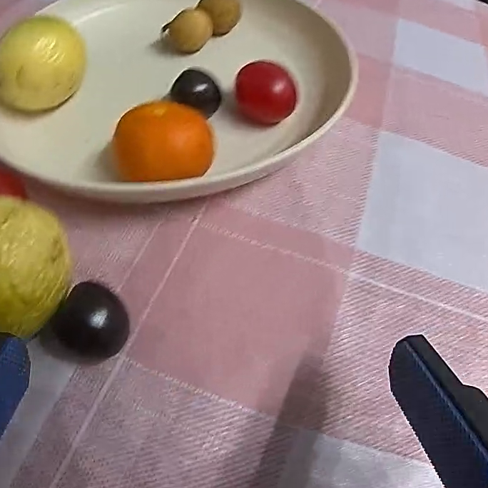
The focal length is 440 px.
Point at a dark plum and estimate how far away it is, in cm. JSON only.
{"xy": [91, 320], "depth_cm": 13.3}
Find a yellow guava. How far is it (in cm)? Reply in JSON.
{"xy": [38, 63], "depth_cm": 19.4}
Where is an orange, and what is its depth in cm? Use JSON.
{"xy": [165, 142], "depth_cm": 16.4}
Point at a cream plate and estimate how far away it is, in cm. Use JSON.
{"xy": [332, 41], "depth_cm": 22.6}
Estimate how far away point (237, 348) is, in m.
0.148
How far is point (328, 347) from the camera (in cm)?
14.7
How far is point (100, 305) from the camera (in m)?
0.136
